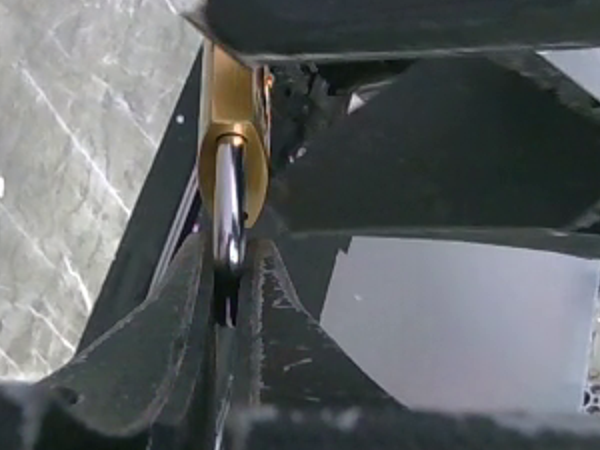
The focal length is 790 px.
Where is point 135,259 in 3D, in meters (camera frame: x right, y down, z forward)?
(-0.088, 0.018, 0.418)

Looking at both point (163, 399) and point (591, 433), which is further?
point (163, 399)

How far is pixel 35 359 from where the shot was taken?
370mm

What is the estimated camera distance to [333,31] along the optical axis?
11.2 cm

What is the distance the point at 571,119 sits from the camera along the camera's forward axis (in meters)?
0.18

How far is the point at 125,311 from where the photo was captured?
16.25 inches

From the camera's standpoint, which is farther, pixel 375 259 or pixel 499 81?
pixel 375 259

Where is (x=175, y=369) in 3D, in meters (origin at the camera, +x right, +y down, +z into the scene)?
(-0.013, 0.015, 0.085)

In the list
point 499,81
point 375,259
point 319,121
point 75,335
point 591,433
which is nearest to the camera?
point 591,433

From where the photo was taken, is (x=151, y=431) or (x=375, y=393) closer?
(x=151, y=431)

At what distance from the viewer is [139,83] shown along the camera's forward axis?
41.6cm

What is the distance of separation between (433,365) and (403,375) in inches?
1.50

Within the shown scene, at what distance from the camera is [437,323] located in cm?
60.4

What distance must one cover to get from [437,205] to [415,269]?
416 mm

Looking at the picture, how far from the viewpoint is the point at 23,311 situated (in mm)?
366

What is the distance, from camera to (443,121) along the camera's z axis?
0.596 ft

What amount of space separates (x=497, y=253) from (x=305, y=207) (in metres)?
0.52

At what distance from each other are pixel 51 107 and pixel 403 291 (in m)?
0.30

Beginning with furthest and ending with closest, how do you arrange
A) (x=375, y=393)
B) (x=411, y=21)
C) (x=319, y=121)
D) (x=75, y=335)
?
(x=319, y=121)
(x=75, y=335)
(x=411, y=21)
(x=375, y=393)

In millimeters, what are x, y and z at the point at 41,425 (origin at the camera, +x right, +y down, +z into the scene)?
(-13, 10, 39)

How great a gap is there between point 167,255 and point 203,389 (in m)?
0.35

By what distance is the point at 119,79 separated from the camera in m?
0.41

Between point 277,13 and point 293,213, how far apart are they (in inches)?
2.73
